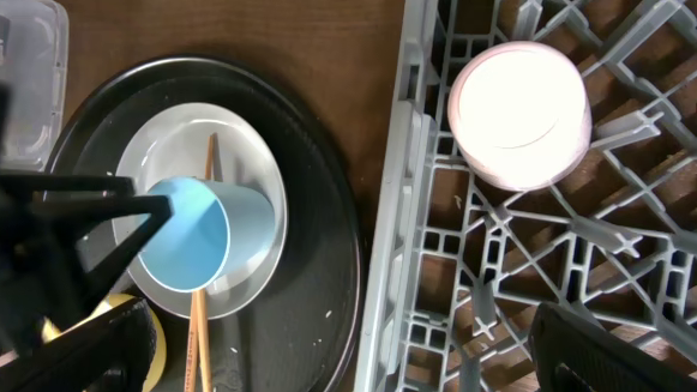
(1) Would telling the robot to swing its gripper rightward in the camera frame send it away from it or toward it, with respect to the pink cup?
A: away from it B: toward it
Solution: B
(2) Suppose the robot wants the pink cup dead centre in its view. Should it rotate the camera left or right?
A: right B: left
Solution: A
